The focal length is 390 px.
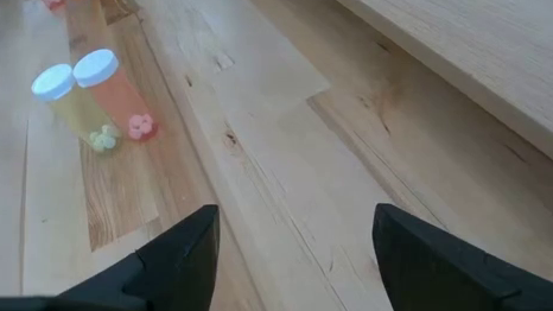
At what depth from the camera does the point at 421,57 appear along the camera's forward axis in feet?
0.628

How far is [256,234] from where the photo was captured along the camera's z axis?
0.199 m

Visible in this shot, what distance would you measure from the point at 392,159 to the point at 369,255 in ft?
0.182

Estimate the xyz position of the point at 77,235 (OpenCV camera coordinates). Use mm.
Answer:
(-121, 49, 229)

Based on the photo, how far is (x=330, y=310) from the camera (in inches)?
6.55

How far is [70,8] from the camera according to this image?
45.0cm

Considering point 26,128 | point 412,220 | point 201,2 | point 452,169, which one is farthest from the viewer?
point 201,2

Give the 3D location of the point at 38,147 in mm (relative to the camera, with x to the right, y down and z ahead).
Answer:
(-187, -6, 295)

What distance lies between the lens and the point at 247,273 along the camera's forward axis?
18.6 centimetres

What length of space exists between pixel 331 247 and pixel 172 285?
12.6 cm

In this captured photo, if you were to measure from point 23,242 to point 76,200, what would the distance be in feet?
0.133

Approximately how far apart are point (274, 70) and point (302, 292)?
0.528 feet

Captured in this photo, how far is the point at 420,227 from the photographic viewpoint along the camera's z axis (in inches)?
3.51

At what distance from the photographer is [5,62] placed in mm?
407

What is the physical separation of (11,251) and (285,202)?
0.178 meters

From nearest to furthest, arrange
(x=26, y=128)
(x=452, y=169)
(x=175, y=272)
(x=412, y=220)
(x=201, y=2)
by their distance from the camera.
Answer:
1. (x=175, y=272)
2. (x=412, y=220)
3. (x=452, y=169)
4. (x=26, y=128)
5. (x=201, y=2)

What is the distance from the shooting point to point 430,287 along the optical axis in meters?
0.077

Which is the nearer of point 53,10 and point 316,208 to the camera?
point 316,208

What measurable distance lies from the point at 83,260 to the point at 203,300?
162 mm

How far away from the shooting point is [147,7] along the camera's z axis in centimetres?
39.5

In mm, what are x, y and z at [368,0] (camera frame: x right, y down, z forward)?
(52, -88, 218)

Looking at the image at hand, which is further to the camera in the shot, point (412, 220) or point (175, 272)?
point (412, 220)
